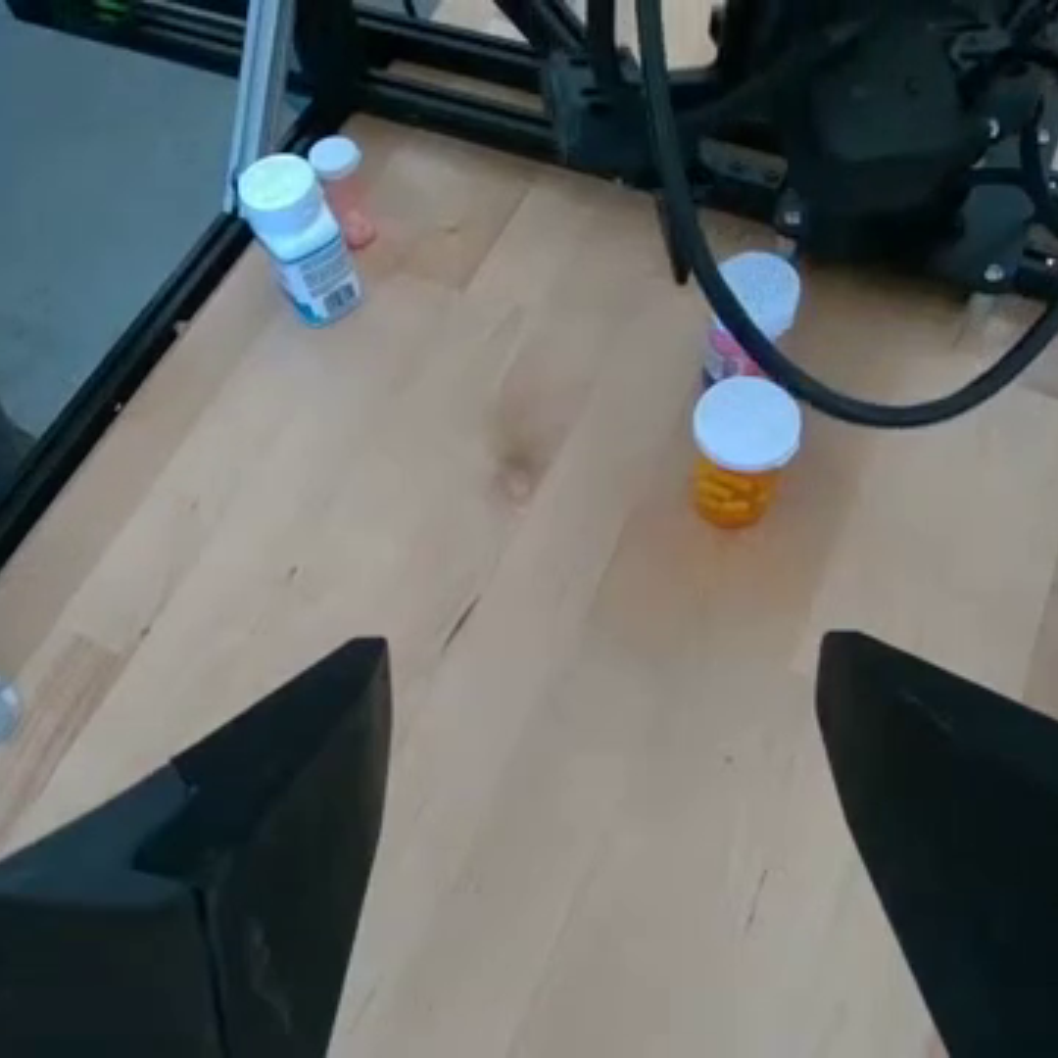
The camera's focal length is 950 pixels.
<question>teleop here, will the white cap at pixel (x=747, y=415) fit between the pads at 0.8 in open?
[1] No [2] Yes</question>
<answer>[1] No</answer>
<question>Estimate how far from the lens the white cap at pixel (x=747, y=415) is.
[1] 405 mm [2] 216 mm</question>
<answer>[1] 405 mm</answer>
